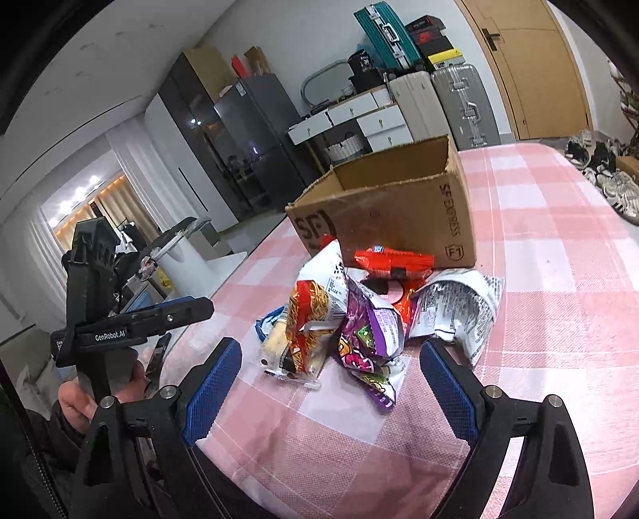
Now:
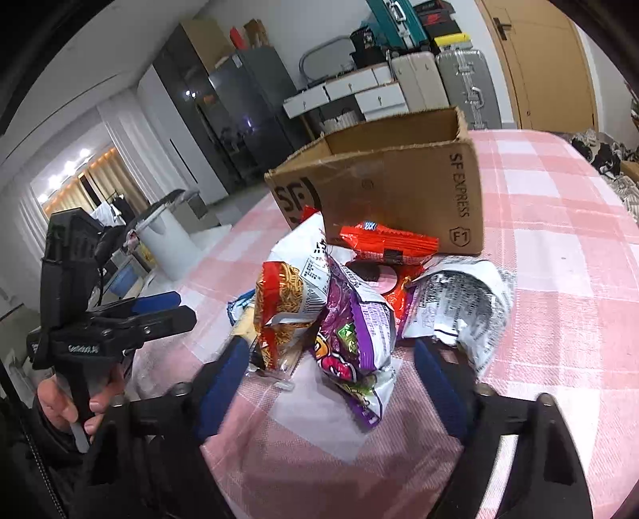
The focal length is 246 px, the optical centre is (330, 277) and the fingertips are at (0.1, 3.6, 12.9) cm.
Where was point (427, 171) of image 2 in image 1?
[422, 200]
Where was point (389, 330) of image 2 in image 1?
[397, 329]
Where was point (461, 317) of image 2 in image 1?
[456, 318]
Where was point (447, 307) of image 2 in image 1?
[444, 310]
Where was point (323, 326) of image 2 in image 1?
[345, 331]
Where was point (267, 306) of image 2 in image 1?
[300, 316]
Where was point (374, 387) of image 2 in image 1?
[388, 378]
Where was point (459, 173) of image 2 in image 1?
[449, 200]
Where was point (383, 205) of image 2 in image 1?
[388, 230]
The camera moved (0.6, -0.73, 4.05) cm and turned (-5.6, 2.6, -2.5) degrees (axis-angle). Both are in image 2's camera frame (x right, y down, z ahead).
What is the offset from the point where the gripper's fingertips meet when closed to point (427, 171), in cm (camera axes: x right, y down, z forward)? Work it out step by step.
Match in image 1: (422, 200)
Lens distortion: too large to triangulate
Depth by eye ≈ 16.0 cm
Right of the camera ≈ 7.3 cm
Down from the camera ≈ -7.9 cm
From the fingertips = (right, down, depth) − fingertips = (7.3, -7.9, 16.0) − (0.1, 3.6, 12.9) = (7.2, -11.5, 3.1) cm
Would the fingertips close on that exact spot? no
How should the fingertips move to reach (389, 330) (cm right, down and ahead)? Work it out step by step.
Match in image 1: (397, 329)
Lens distortion: small
With the camera's turn undone = (397, 329) rotated by (5.6, -2.6, 2.5) degrees = (382, 306)
Shift in y = 306 − 330 = -24 px
Pixels from centre = 306 − 277 = 29 px
Depth = (focal length × move down − pixels from centre × move ahead) / shift = (246 × (-0.73) − 29 × 4.05) / (-24) = (-179.58 − 117.45) / (-24) = -297.03 / (-24) = 12.4 cm
Right of the camera ≈ 3.1 cm
Down from the camera ≈ 2.8 cm
From the fingertips = (right, down, depth) − fingertips = (3.1, 2.8, 12.4) − (0.1, 3.6, 12.9) = (3.0, -0.8, -0.5) cm
Would the fingertips close on that exact spot? maybe
